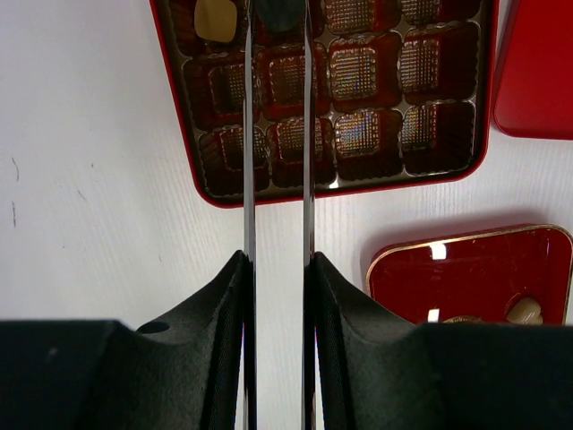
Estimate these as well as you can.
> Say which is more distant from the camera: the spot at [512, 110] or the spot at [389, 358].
spot at [512, 110]
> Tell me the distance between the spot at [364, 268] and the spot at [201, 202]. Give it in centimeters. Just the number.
15.1
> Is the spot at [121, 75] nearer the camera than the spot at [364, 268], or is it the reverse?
spot at [121, 75]
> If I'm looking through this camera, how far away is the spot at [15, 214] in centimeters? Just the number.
29.8
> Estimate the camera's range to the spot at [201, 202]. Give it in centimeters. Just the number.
28.9
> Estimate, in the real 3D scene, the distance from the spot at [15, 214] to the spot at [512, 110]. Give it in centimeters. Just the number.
40.5
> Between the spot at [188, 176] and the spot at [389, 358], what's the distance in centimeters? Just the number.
25.8
